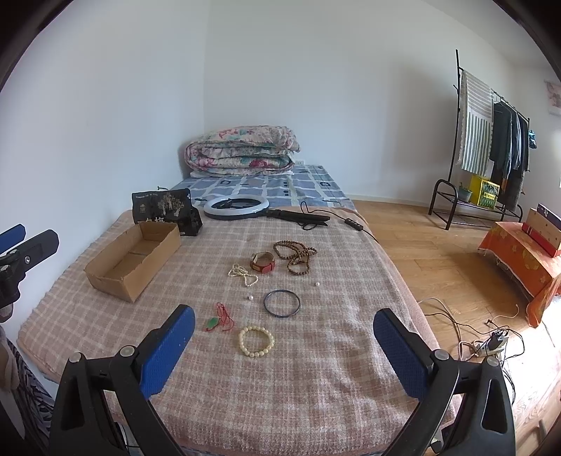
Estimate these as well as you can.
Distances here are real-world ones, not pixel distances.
As the crow flies, pixel (261, 222) to pixel (300, 327) is 42.4 centimeters.
Relative to the camera, pixel (300, 327) sits at a depth of 35.0 centimeters.
By my estimate, pixel (295, 109) is 153.1 centimeters from the camera.
Relative to the camera, pixel (177, 395) sits at a depth of 22.5 centimeters.
distance from pixel (423, 94) to pixel (327, 68) is roughly 94.9 centimeters
Of pixel (261, 222) and pixel (327, 68), the one in front from the camera's view is pixel (261, 222).
